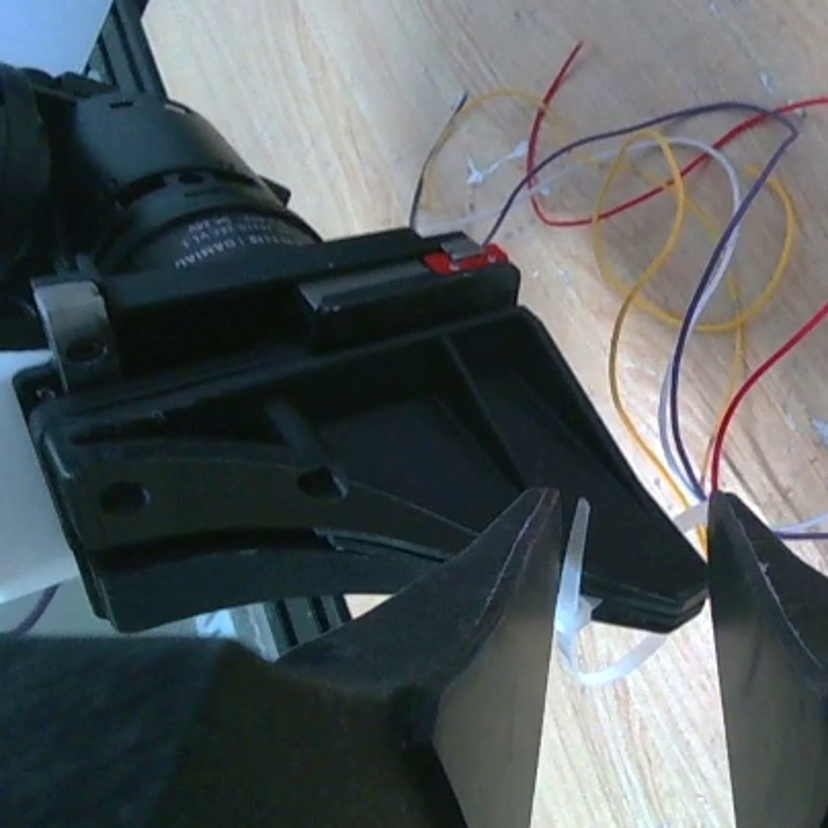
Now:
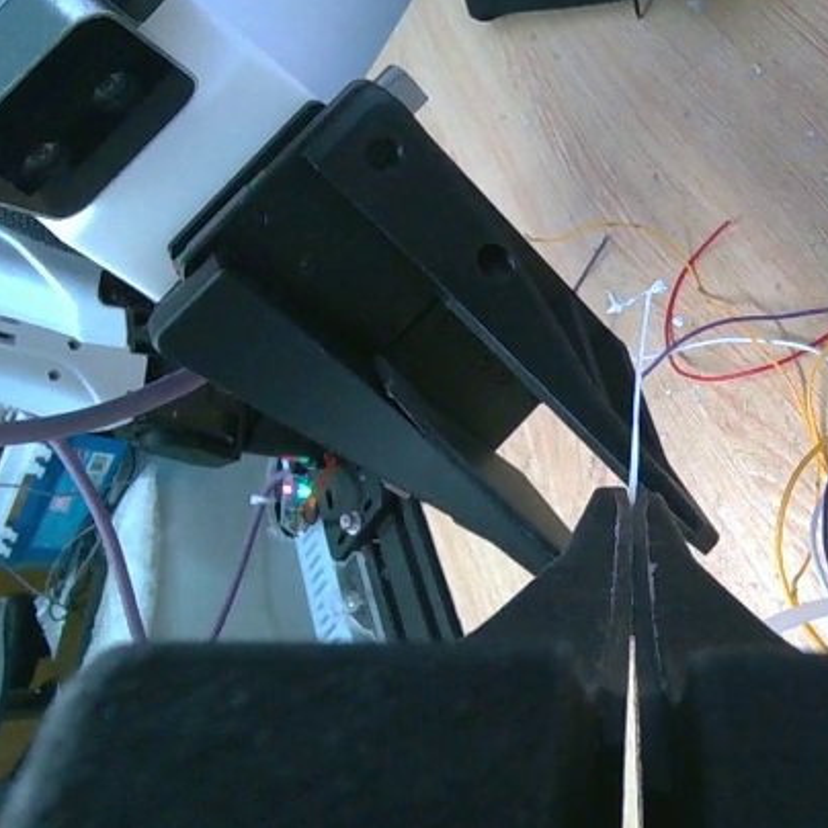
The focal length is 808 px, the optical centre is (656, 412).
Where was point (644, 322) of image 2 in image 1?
[507, 192]
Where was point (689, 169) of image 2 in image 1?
[555, 2]
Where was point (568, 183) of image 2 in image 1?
[421, 27]
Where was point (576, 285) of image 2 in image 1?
[435, 148]
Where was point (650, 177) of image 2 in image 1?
[511, 15]
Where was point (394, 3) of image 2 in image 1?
out of view
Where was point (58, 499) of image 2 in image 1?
out of view
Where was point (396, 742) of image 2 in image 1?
on the gripper
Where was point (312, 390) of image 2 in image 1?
moved
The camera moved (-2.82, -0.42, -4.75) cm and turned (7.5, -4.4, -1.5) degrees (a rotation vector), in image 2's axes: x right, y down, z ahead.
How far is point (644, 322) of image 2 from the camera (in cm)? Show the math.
Match in image 1: (507, 192)
Lens distortion: small
Corrected for the turn = (507, 192) rotated by (-7.5, 4.4, 1.5) degrees = (578, 301)
Parallax in x = 578 - 644 = -66 px
Pixels from centre = 578 - 656 = -78 px
Depth = (focal length * move right - pixels from centre * move ahead) / parallax = (808 * (-2.82) - (-78) * (-4.75)) / (-66) = (-2278.56 - 370.5) / (-66) = -2649.06 / (-66) = 40.1 cm
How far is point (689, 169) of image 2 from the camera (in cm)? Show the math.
Match in image 1: (555, 2)
Lens distortion: small
Corrected for the turn = (555, 2) rotated by (-7.5, 4.4, 1.5) degrees = (630, 128)
Parallax in x = 630 - 689 = -59 px
Pixels from centre = 630 - 656 = -26 px
Depth = (focal length * move right - pixels from centre * move ahead) / parallax = (808 * (-2.82) - (-26) * (-4.75)) / (-59) = (-2278.56 - 123.5) / (-59) = -2402.06 / (-59) = 40.7 cm
